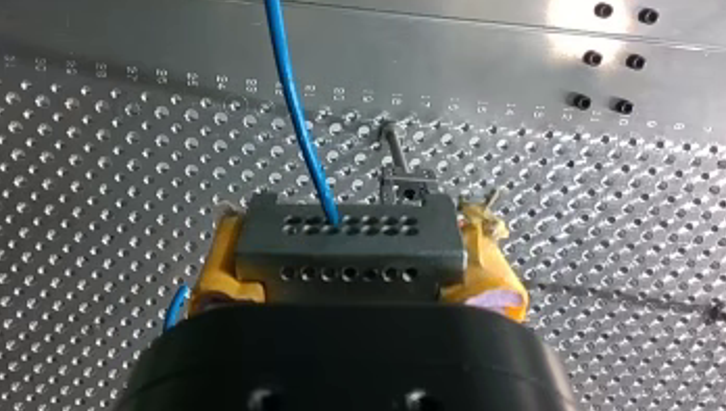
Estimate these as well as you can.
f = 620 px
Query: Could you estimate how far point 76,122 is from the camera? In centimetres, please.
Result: 42.9
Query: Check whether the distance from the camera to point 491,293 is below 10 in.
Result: yes
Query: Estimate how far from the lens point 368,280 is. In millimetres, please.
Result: 120
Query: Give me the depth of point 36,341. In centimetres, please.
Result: 49.4
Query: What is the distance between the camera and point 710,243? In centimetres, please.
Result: 48.3
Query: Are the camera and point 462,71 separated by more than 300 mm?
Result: yes
